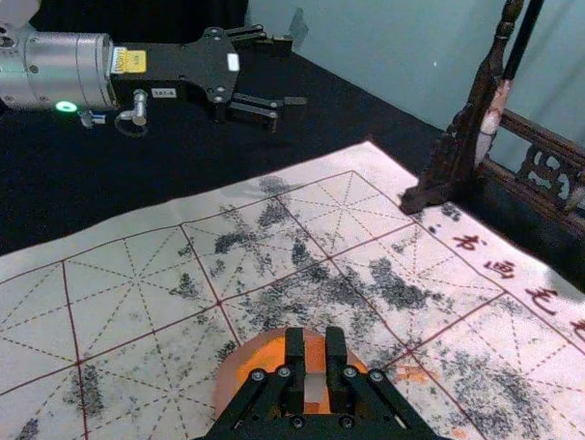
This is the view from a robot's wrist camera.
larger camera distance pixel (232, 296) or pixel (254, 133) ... pixel (254, 133)
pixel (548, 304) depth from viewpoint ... 283 millimeters
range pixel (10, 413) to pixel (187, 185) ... 238 millimeters
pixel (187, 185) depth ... 400 millimeters
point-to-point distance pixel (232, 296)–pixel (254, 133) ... 258 millimeters
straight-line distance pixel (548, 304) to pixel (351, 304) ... 148 millimeters
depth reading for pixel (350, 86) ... 609 millimeters
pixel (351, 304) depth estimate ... 287 millimeters
